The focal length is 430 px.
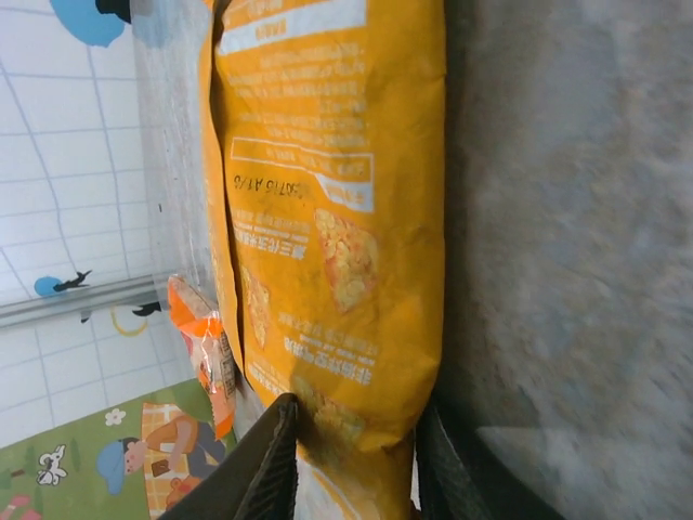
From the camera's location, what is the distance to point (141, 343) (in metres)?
0.792

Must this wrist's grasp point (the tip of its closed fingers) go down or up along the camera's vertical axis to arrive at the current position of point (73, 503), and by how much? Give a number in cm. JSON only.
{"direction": "down", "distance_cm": 12.1}

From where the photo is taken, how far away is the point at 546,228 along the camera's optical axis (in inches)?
2.41

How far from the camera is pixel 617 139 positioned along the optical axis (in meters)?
0.050

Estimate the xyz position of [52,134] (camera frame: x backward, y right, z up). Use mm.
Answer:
(-461, -328, 138)

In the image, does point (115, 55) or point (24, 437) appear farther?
point (24, 437)

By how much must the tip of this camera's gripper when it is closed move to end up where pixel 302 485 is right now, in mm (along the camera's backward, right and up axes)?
(-110, -25, -75)

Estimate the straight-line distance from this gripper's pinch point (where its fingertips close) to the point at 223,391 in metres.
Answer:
0.181

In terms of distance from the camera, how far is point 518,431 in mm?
74

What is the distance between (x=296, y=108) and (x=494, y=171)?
0.115ft

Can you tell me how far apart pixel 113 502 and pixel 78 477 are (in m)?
0.029

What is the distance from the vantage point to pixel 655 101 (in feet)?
0.151

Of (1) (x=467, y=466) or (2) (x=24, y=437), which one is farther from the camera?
(2) (x=24, y=437)

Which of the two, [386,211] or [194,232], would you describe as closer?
[386,211]

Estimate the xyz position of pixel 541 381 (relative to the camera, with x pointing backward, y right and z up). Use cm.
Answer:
(-6.8, 3.1, -1.9)

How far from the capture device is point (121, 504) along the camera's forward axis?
0.278m

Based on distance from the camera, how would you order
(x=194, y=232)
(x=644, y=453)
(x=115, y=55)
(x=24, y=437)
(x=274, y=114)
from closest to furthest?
(x=644, y=453) < (x=274, y=114) < (x=194, y=232) < (x=115, y=55) < (x=24, y=437)

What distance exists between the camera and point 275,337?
0.316 feet

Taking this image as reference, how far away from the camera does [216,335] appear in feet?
0.795

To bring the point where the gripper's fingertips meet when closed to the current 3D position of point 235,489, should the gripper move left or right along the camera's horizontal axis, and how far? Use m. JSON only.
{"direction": "left", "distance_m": 0.018}

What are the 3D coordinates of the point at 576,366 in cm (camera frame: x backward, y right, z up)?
(-6.2, 3.3, -1.6)

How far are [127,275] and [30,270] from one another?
15.8cm

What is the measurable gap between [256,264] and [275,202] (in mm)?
17

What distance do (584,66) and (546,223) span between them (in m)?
0.021

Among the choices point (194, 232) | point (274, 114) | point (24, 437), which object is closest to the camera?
point (274, 114)

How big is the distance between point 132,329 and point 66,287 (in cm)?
13.5

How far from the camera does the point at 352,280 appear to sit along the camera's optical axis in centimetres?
7.4
